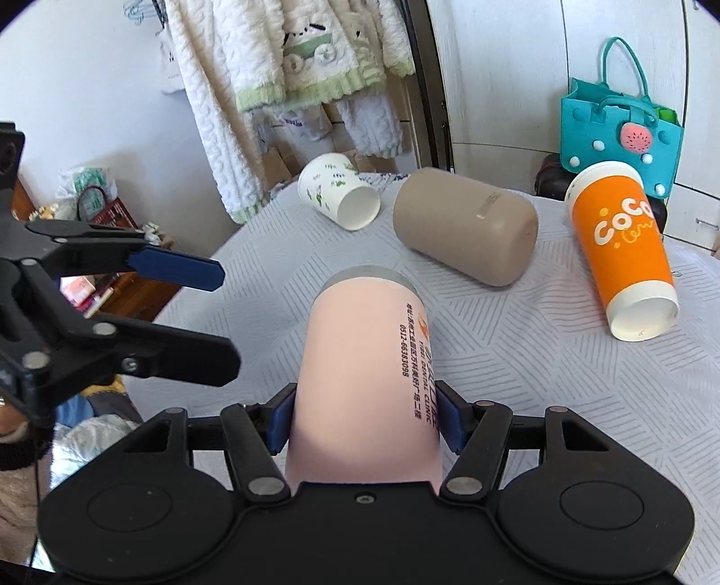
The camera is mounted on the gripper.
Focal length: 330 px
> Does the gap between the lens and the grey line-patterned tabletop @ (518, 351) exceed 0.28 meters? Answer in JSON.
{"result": false}
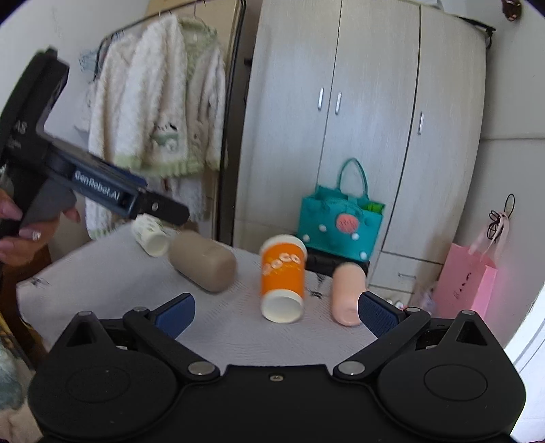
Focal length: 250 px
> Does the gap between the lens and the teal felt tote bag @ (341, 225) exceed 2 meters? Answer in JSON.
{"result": false}
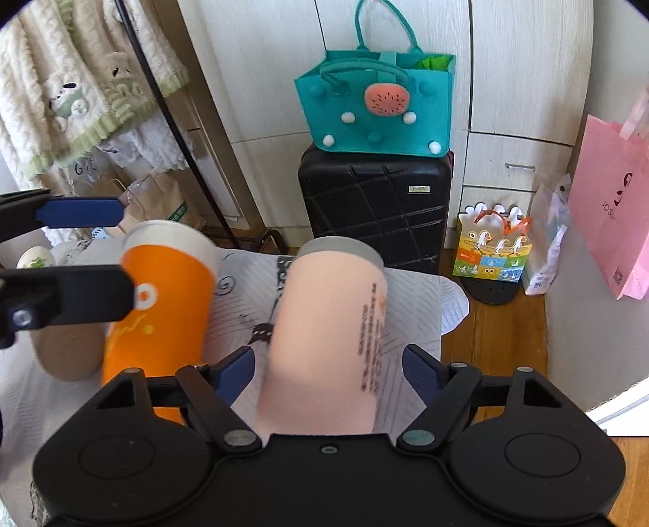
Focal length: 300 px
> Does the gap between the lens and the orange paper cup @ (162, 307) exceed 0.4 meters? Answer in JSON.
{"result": false}
